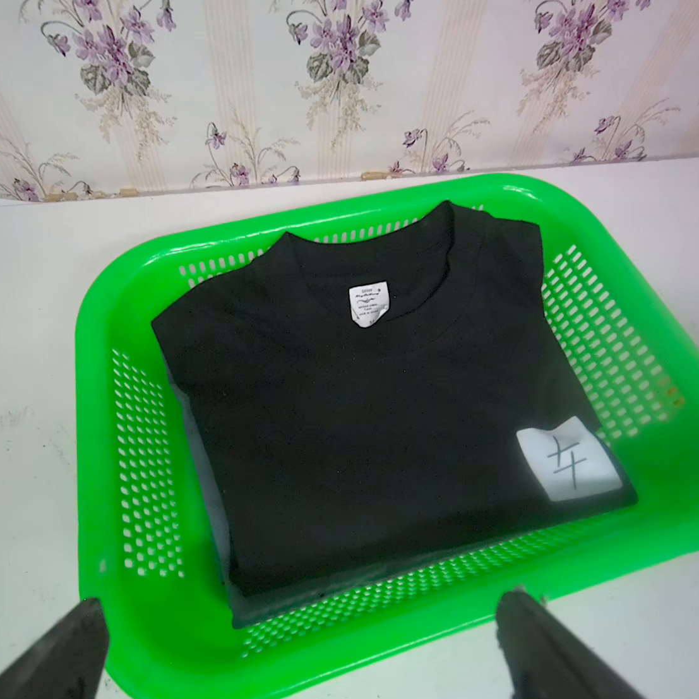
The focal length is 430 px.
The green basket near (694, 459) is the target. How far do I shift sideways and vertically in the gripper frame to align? right by 23.1 cm, down by 7.0 cm
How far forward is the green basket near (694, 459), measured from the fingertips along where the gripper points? 14.3 cm
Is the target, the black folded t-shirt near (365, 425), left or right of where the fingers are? right
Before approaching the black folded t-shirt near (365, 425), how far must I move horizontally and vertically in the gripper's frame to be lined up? right by 4.0 cm, down by 7.5 cm
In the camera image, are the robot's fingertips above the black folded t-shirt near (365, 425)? no
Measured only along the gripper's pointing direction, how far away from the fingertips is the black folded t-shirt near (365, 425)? 18.5 cm
